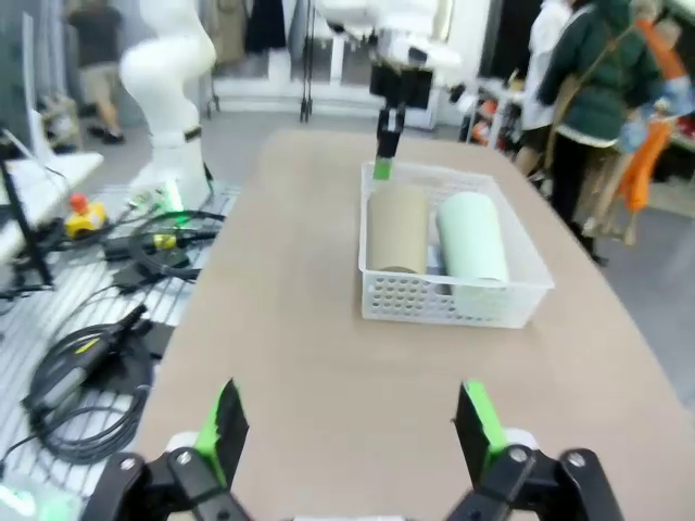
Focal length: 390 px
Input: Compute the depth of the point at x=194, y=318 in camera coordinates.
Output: 40.8 centimeters
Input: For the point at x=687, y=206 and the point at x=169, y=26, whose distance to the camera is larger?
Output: the point at x=687, y=206
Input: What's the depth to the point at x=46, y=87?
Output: 214.0 centimeters
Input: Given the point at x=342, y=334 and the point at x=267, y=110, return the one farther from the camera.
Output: the point at x=267, y=110
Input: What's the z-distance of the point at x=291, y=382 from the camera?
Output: 35.5 centimeters
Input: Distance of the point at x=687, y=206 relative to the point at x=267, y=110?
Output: 472.1 centimeters
